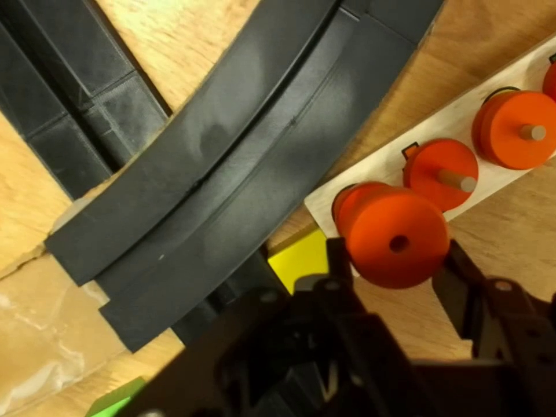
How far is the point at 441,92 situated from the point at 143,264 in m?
0.17

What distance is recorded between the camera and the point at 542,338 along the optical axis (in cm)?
9.0

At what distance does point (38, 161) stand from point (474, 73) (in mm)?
231

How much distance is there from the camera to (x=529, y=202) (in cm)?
23.1

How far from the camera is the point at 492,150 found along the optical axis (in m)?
0.20

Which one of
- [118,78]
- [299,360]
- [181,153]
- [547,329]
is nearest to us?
[547,329]

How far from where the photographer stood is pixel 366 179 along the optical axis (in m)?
0.22

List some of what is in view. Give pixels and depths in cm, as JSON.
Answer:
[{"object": "orange flat round disc", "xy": [395, 222], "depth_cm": 15.0}, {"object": "black curved grooved track", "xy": [222, 185], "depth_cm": 19.1}, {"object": "single orange disc", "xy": [435, 168], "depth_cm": 20.5}, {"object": "flat yellow block", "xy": [300, 261], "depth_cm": 22.4}]

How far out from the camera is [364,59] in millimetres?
173

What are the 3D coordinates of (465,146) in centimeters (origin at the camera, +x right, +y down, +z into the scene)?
(9.4, -3.1, 20.4)

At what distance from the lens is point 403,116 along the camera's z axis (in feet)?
0.73

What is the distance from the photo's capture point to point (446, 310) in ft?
0.50

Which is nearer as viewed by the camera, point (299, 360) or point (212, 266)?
point (299, 360)

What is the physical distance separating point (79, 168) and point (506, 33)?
0.743 ft

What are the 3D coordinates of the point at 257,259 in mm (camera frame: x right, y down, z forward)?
(-10, 27, 223)

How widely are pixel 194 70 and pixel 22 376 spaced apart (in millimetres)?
178

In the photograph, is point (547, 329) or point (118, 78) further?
point (118, 78)

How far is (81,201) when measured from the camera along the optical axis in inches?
8.12
